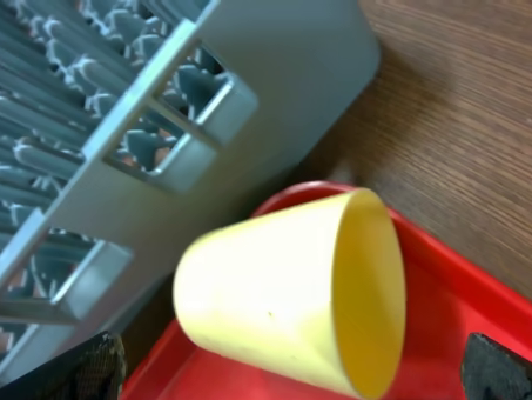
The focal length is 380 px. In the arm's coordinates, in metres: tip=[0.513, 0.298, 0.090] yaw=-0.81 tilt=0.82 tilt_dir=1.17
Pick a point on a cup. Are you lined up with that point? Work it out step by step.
Cup: pixel (290, 308)
Spot straight below the gripper: (324, 347)
Offset right in the picture ≈ -0.011 m
Offset up in the picture ≈ 0.012 m
Picture right, in the arm's axes = (cos(yaw), sin(yaw)) = (cos(-0.81), sin(-0.81)) = (0.689, -0.724)
Picture up, in the arm's axes = (-sin(yaw), cos(yaw)) = (0.724, 0.689)
Move = offset right × picture right + offset up × picture up = -0.011 × (0.689, -0.724) + 0.012 × (0.724, 0.689) = (0.001, 0.016) m
New position = tip + move = (0.513, 0.298) + (0.001, 0.016) = (0.514, 0.314) m
Length of the move = √(0.001² + 0.016²) = 0.016 m
Lined up (within 0.02 m)? 0.016 < 0.02, so yes
